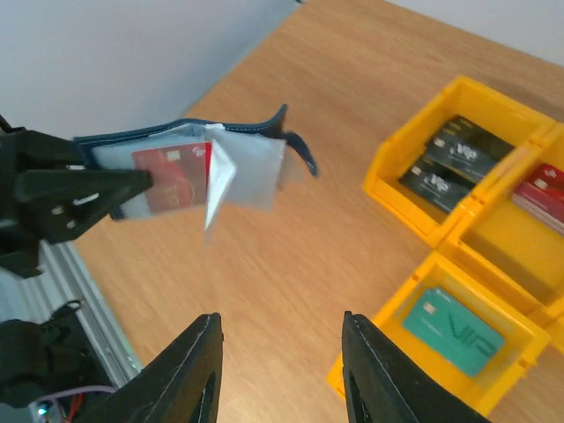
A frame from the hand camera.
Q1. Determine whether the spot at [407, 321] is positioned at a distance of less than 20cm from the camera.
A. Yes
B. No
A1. B

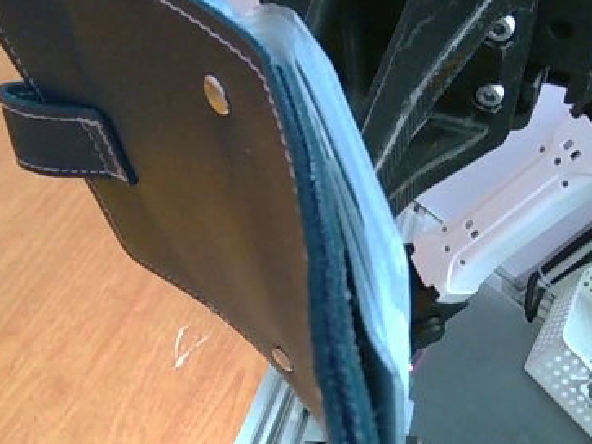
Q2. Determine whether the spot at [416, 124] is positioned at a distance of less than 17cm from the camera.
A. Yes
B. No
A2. A

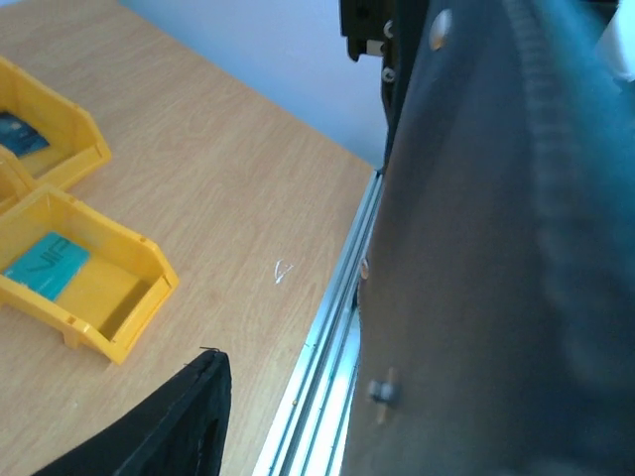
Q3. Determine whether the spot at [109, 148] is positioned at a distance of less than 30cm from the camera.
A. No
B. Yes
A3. A

